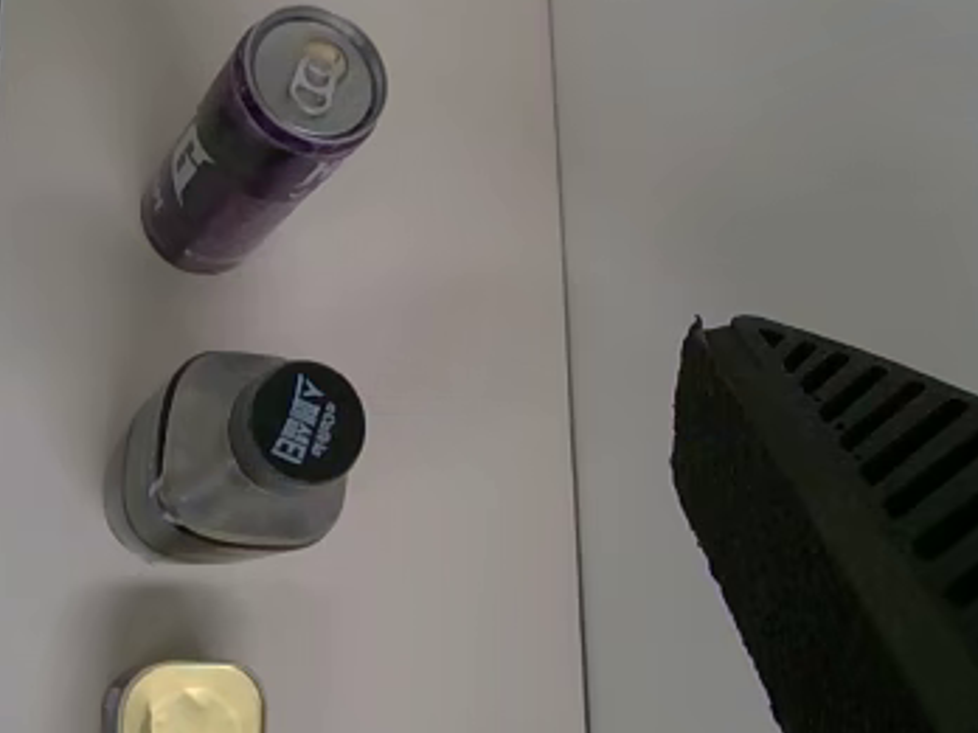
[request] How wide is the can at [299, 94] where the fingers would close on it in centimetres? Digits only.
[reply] 5.3
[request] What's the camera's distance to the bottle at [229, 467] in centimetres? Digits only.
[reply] 35.0
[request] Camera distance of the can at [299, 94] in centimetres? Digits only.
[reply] 38.9
